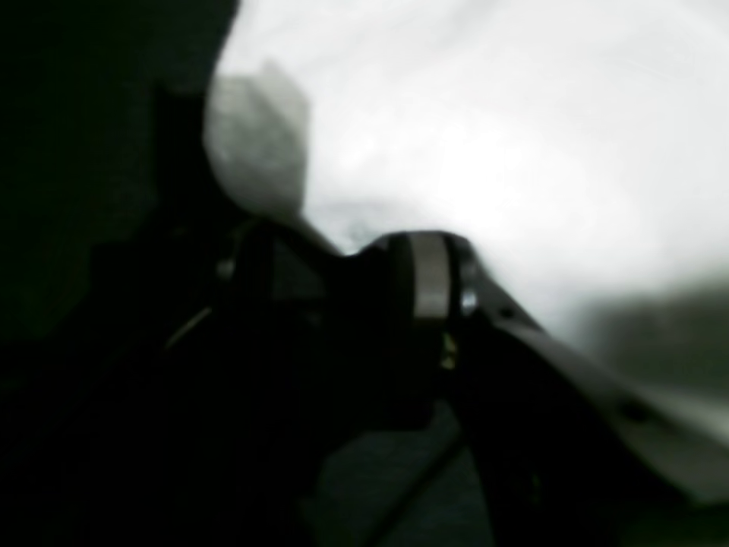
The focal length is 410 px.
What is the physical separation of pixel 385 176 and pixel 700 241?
95mm

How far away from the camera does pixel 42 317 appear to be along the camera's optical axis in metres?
0.125

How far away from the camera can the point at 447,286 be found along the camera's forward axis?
0.088m

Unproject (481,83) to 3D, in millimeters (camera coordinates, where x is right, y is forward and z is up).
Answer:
(33, 122, 55)

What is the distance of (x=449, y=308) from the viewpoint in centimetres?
8.8

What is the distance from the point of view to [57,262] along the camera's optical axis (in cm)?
12.3

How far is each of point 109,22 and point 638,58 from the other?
151mm

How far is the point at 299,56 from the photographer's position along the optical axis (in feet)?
0.370

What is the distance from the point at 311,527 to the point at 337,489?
0.017 metres

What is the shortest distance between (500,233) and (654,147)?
0.052 metres

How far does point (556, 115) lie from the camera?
0.124 meters

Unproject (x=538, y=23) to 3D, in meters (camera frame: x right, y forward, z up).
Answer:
(0.048, 0.118, 0.070)

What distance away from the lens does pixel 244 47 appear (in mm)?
115

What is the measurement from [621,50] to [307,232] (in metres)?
0.102

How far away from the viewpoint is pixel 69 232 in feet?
0.399

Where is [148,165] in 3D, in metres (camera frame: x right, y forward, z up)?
(-0.065, 0.120, 0.032)

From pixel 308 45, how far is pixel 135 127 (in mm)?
56

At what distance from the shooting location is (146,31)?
0.376ft
